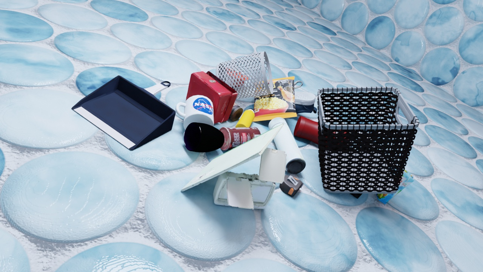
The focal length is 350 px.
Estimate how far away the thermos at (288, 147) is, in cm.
114.7
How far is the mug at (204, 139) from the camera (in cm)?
102.2
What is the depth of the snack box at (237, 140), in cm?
107.9
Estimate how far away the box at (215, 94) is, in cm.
117.4
